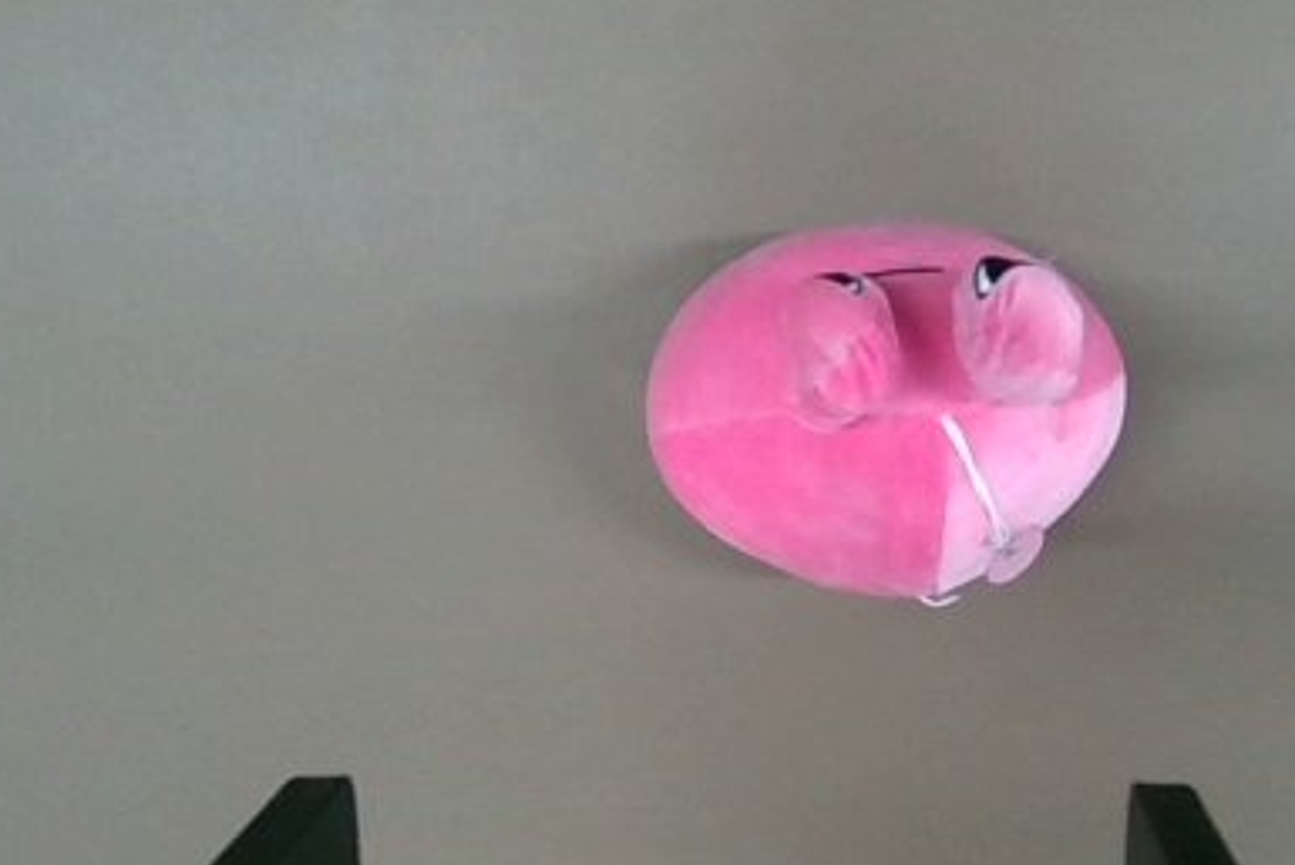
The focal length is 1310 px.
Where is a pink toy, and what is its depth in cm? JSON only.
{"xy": [886, 402], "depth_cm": 43.3}
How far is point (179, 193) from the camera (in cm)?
57.4
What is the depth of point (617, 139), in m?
0.581
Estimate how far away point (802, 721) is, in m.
0.615
